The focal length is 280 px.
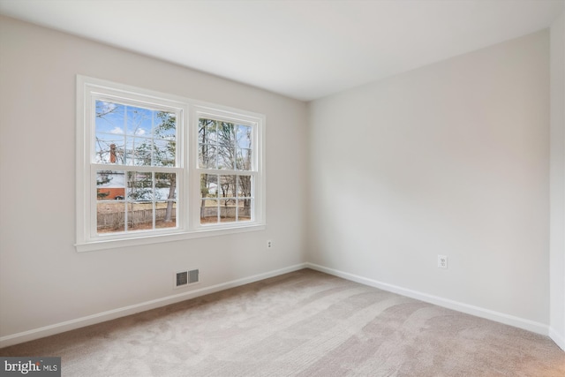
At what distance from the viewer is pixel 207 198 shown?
335 cm

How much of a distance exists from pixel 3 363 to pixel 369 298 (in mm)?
3097

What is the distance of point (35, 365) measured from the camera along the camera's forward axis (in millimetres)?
1923

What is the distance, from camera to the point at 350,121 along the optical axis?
3752mm

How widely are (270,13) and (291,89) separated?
1657 millimetres

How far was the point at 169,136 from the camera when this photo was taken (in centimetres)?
307

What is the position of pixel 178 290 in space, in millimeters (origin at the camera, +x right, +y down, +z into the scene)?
(-1121, 1107, 3041)

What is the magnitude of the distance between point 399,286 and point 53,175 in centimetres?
360

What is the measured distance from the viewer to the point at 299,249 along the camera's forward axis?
4.30 meters

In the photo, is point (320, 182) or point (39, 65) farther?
point (320, 182)

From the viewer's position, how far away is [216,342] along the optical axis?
2.21 meters

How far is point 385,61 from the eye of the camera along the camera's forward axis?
115 inches

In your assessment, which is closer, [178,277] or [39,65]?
[39,65]

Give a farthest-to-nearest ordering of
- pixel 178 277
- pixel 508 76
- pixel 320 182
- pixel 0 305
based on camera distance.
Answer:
pixel 320 182
pixel 178 277
pixel 508 76
pixel 0 305

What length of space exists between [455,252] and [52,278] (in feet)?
12.1

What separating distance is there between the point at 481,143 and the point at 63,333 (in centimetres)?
408

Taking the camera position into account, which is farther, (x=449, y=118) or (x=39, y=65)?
(x=449, y=118)

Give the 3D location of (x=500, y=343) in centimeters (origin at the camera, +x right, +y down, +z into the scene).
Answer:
(171, 121, 220)

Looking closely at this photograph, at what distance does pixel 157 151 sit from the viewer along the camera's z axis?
9.80 feet

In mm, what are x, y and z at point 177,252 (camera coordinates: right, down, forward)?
(-1139, 696, 3039)

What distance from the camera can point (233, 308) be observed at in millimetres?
2840

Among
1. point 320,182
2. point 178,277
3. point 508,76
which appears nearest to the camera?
point 508,76

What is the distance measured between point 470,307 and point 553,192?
4.15 feet
